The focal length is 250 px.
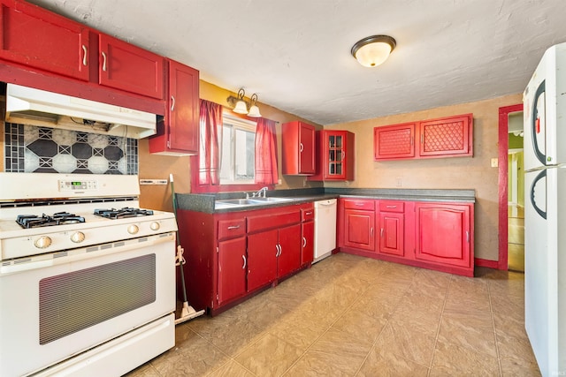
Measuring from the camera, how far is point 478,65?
224 cm

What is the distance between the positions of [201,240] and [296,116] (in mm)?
2561

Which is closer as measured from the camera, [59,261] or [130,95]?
[59,261]

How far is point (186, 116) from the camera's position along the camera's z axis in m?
2.05

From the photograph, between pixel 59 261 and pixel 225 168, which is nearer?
pixel 59 261

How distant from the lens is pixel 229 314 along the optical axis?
2053mm

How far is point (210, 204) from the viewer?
1.99m

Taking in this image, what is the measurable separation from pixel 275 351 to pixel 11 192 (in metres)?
1.84

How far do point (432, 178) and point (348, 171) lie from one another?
1196 mm

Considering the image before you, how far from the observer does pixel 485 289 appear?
8.30 ft

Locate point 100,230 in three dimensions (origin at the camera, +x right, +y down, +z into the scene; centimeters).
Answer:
(-94, 22, 128)

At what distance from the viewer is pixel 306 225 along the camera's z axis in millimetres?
2977

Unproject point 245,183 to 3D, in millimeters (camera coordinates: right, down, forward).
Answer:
(-465, -66, 3064)

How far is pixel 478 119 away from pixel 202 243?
3637 mm

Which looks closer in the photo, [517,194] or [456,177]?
[456,177]

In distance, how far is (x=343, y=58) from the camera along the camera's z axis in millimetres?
2109

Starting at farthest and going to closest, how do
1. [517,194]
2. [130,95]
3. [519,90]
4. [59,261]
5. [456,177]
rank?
[517,194]
[456,177]
[519,90]
[130,95]
[59,261]

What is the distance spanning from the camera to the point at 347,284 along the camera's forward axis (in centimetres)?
264

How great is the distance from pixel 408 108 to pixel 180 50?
2.96 m

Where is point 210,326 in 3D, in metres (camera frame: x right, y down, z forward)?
(-0.56, 1.05, 1.89)

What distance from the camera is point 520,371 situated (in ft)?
4.68

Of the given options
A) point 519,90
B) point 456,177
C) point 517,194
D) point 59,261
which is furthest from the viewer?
point 517,194

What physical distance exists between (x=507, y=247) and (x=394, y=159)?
5.58 ft
